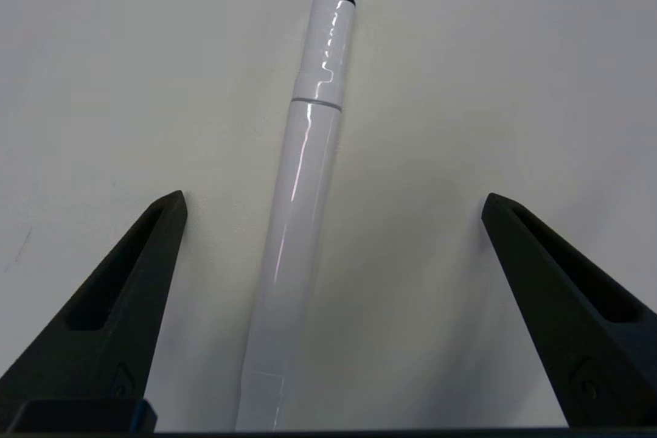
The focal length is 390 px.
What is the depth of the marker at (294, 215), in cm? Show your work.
Real size ≈ 1.7 cm
Endpoints: (271, 211), (321, 220)
Size in pixels = sqrt((321 - 271)^2 + (220 - 211)^2) = 51 px
Distance from the camera = focal length * real size / size in pixels = 390 * 1.7 / 51 = 13.0 cm
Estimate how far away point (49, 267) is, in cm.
12.9
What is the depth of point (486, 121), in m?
0.13
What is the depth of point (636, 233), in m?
0.14
